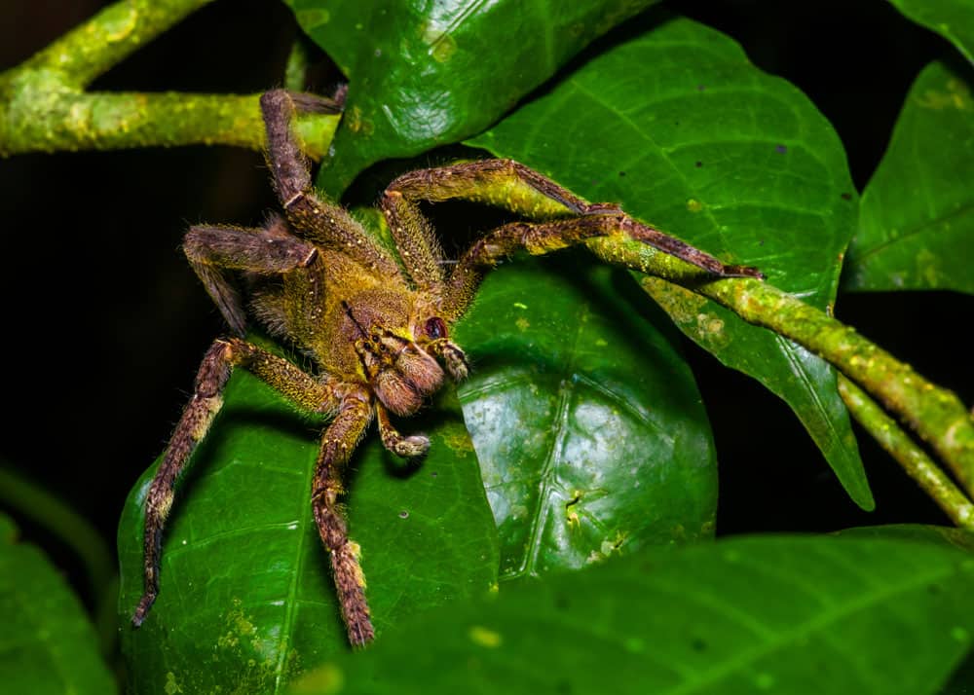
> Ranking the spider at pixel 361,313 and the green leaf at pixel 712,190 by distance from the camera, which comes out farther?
the spider
